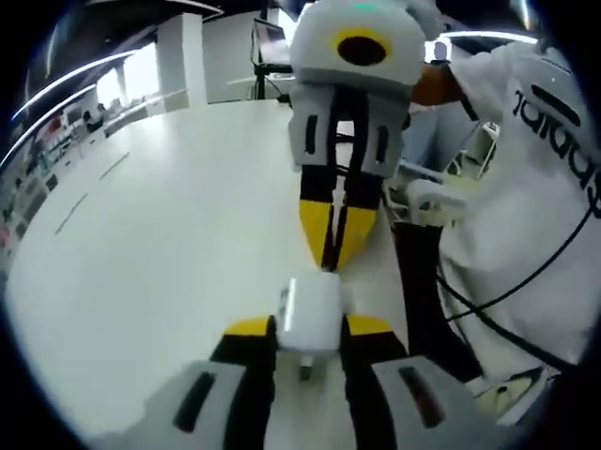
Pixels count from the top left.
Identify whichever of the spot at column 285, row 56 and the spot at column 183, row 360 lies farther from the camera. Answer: the spot at column 285, row 56
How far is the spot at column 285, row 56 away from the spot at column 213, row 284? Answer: 41.2 in
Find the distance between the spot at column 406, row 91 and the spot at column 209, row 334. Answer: 8.1 in
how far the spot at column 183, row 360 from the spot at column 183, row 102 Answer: 177.6 in
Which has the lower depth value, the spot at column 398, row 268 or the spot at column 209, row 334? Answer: the spot at column 209, row 334
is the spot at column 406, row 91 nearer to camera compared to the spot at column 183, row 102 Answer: yep
